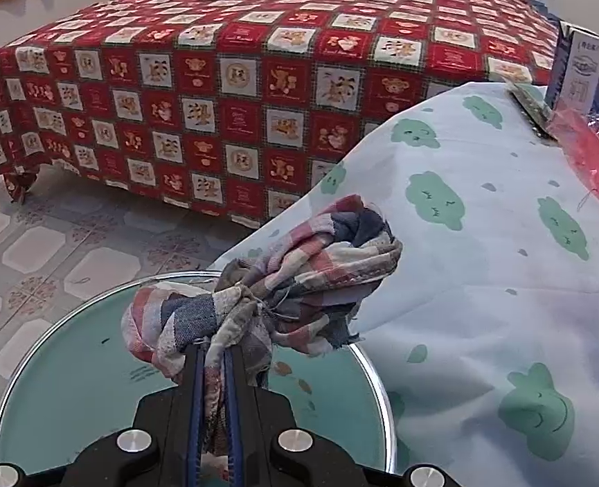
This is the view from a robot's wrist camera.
Depth of the surface at x=25, y=88 from the viewer?
About 96.2 cm
Which one is more distant from the lens: the surface at x=546, y=323 or the surface at x=542, y=214?
The surface at x=542, y=214
Which sits in front relative to the camera, the surface at x=12, y=190 or the surface at x=512, y=400?
The surface at x=512, y=400
What is the true 3D distance from the surface at x=25, y=88 to the surface at x=12, y=190?
About 46.1 cm
Do you think the surface at x=363, y=163 or the surface at x=237, y=196 is closer to the camera?
The surface at x=363, y=163
